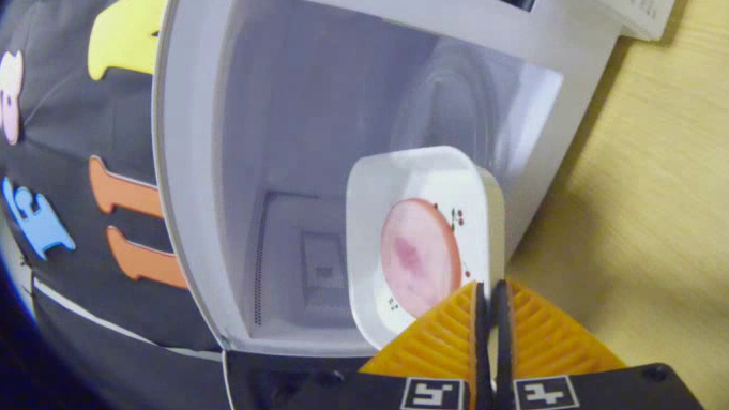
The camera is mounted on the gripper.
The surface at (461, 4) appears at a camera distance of 5 inches.
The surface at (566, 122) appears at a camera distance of 7 inches.
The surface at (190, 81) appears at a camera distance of 5 inches.
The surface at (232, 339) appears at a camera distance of 10 inches.
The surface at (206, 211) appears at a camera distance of 7 inches.
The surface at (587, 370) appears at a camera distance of 3 inches.
